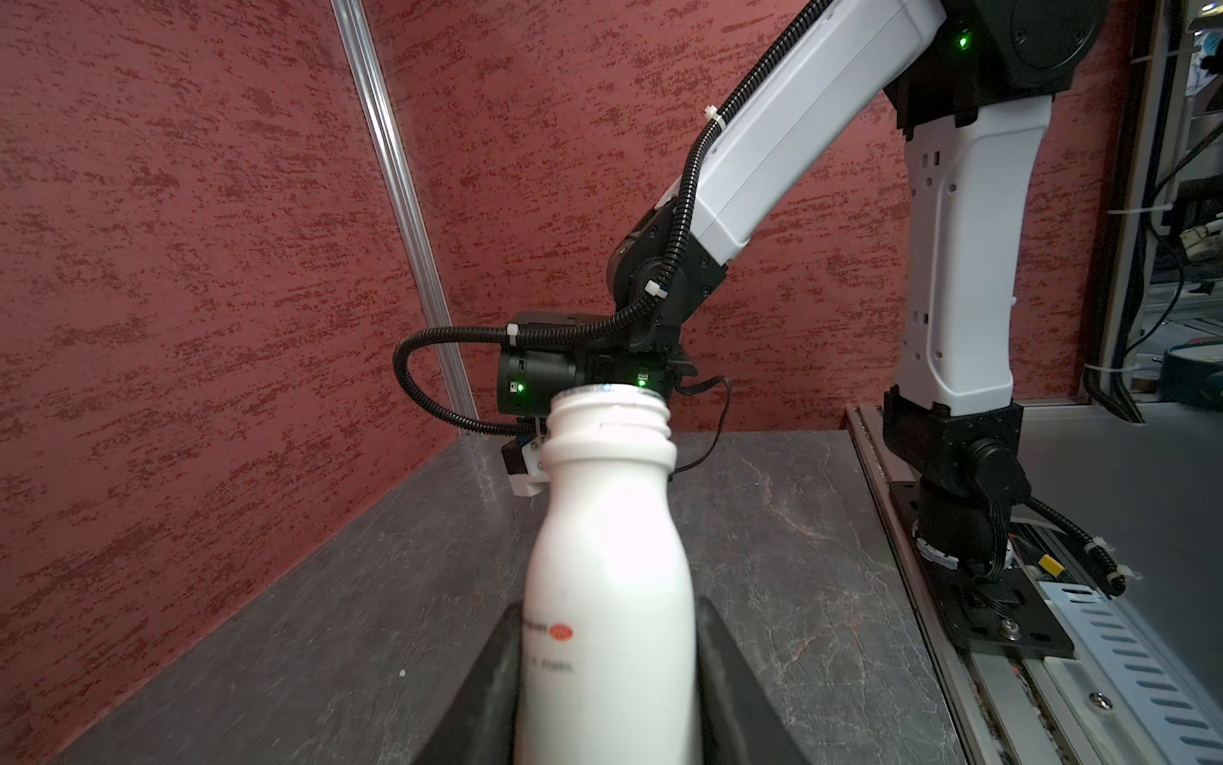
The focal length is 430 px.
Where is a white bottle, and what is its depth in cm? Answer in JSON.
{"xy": [609, 707], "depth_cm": 6.8}
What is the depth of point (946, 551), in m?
0.370
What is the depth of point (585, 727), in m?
0.068
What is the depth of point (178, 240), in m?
0.496
